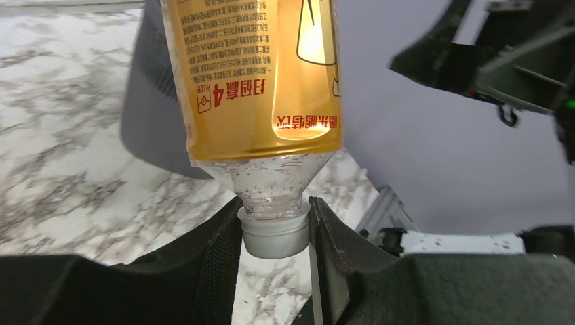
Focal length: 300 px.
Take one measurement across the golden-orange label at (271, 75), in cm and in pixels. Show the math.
Actual size ≈ 5.5 cm
Endpoints: (179, 80), (337, 72)
Size in pixels = √((337 − 179)² + (80 − 72)²) = 158 px
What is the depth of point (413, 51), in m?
0.292
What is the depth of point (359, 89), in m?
0.814
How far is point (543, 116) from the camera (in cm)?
61.9
